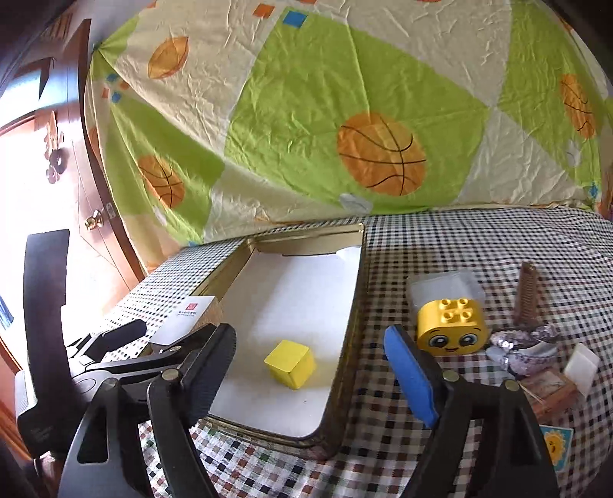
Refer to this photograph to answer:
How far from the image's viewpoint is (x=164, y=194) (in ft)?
1.633

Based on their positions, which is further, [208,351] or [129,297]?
[129,297]

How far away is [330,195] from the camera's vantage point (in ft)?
1.467

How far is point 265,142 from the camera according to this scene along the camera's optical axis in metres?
0.400

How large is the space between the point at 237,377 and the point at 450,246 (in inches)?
12.93

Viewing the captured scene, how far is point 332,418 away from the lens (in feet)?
0.375

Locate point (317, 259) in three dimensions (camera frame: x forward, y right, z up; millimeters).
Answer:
(361, 12, 6)

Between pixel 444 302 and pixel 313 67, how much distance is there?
0.411 meters

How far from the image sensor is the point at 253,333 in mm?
248

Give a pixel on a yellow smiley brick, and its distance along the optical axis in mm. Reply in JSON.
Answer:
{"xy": [450, 325], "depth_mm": 151}

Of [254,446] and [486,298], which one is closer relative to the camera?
[254,446]

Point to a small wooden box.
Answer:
(548,391)

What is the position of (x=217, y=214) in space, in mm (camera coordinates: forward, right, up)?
(520, -216, 116)

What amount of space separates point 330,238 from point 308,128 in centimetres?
20.4

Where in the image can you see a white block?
(581, 366)

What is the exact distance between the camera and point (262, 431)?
104 millimetres

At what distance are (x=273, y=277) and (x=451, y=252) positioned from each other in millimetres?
263

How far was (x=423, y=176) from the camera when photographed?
1.205 feet

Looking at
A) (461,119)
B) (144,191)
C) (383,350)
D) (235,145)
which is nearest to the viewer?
(383,350)

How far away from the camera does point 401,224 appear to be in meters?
0.403

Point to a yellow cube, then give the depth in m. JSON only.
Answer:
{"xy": [291, 364], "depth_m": 0.169}

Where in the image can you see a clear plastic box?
(444,287)
